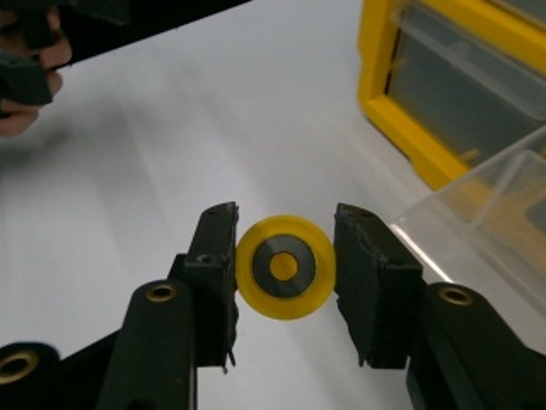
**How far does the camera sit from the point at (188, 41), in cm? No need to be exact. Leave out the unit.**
40

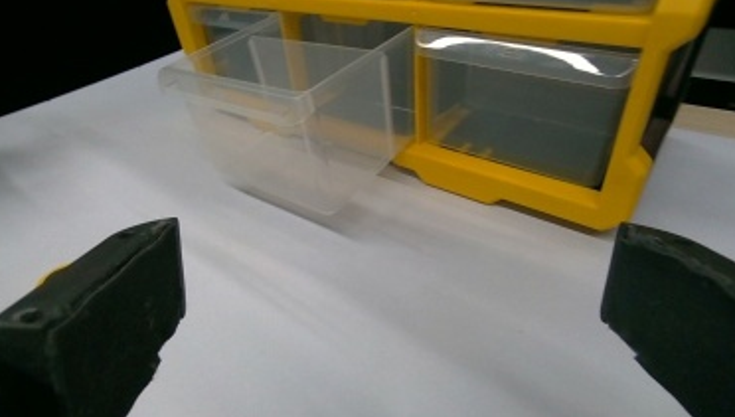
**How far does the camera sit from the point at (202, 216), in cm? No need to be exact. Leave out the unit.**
30

